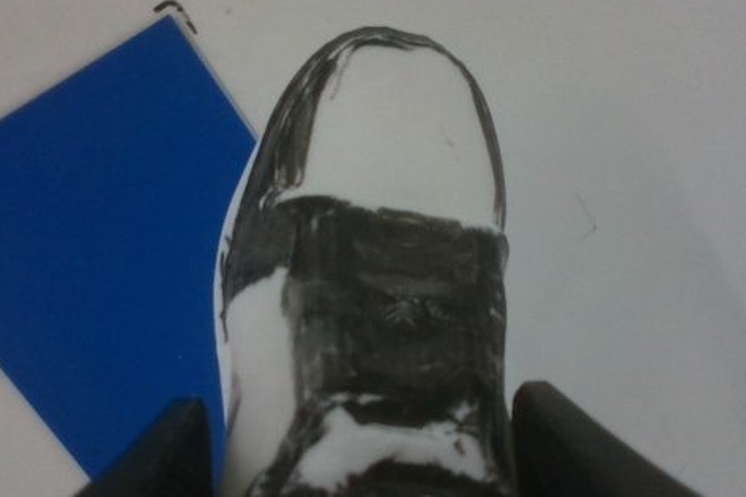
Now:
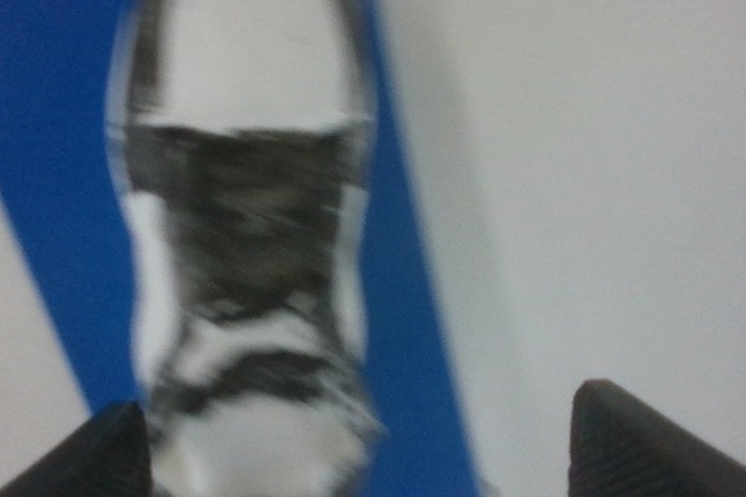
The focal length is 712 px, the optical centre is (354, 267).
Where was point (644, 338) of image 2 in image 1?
[572, 317]
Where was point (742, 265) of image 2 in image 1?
[630, 234]
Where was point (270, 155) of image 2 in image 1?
moved
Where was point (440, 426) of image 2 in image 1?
hidden
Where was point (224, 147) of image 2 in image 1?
moved
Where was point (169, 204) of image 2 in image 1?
moved
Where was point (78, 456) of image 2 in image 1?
on the gripper
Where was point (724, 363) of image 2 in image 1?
[649, 318]
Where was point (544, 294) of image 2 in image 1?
hidden
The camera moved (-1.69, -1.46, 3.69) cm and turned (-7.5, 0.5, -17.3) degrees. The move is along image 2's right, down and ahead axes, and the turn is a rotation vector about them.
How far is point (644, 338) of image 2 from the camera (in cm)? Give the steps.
In image 1: (572, 317)
Lens distortion: small
With the camera's turn undone = (572, 317) rotated by (7.5, -0.5, 17.3) degrees = (553, 286)
Parallax in x = 553 - 644 = -91 px
Pixels from centre = 553 - 354 = 199 px
Depth = (focal length * move right - pixels from centre * move ahead) / parallax = (712 * (-1.69) - 199 * 3.69) / (-91) = (-1203.28 - 734.31) / (-91) = -1937.59 / (-91) = 21.3 cm
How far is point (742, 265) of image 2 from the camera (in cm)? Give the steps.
In image 1: (630, 234)
Lens distortion: small
With the camera's turn undone = (630, 234) rotated by (7.5, -0.5, 17.3) degrees = (636, 225)
Parallax in x = 636 - 742 = -106 px
Pixels from centre = 636 - 354 = 282 px
Depth = (focal length * move right - pixels from centre * move ahead) / parallax = (712 * (-1.69) - 282 * 3.69) / (-106) = (-1203.28 - 1040.58) / (-106) = -2243.86 / (-106) = 21.2 cm
